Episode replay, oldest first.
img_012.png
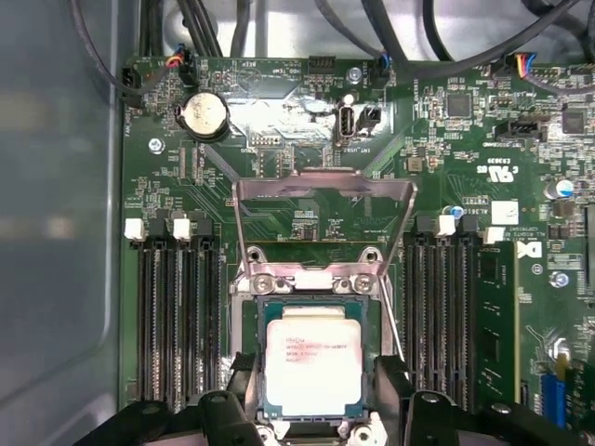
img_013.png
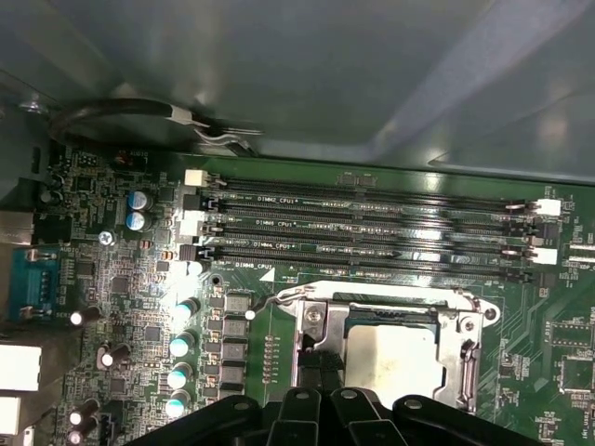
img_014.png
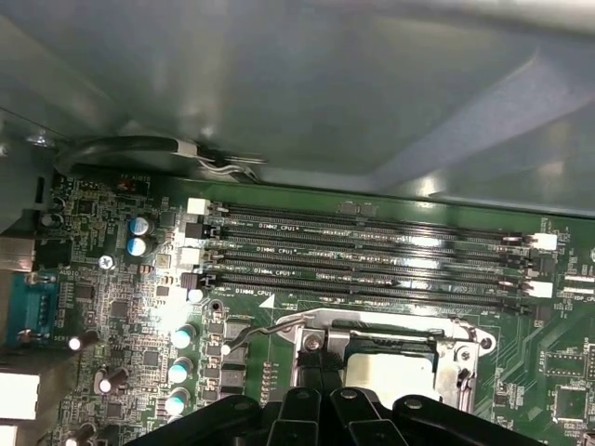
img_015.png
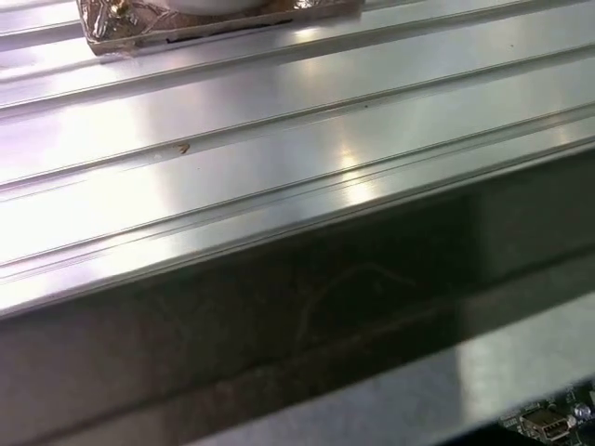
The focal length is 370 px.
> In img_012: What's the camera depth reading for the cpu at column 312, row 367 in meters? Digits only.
0.168
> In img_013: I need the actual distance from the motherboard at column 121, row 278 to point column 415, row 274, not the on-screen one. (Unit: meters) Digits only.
0.135
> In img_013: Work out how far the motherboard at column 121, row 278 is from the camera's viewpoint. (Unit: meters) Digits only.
0.166
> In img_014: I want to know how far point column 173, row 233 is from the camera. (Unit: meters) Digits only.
0.167
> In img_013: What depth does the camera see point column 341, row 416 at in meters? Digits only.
0.102
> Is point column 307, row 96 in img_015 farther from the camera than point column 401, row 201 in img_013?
Yes.
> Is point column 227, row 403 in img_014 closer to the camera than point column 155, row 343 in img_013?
Yes.
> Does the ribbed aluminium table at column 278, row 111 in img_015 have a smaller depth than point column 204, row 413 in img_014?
No.
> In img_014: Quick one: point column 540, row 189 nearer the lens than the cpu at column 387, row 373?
Yes.
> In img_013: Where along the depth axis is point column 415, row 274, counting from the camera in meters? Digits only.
0.170
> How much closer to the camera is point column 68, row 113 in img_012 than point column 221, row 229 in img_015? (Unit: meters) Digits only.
0.065
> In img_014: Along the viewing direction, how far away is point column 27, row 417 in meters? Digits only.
0.136
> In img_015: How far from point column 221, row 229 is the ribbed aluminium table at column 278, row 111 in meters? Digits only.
0.077
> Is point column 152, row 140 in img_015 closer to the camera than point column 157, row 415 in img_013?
No.
